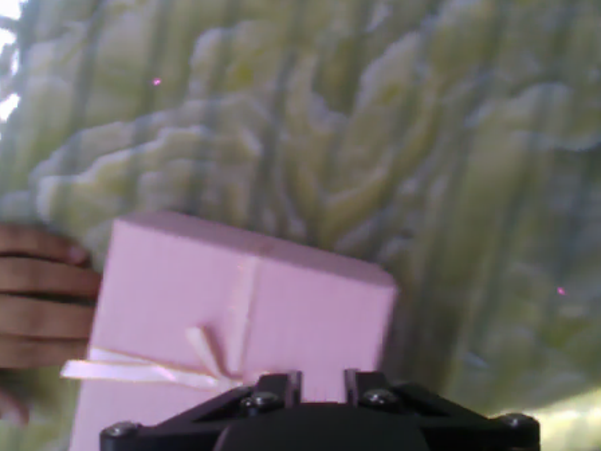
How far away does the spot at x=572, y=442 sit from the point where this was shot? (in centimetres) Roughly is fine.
40

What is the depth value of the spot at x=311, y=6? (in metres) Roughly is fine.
0.37

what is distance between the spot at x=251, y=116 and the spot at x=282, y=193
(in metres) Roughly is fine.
0.05

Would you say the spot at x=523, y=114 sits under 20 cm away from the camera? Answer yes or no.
No.

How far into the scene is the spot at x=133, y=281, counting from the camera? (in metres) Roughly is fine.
0.32

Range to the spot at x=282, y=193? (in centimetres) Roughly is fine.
38

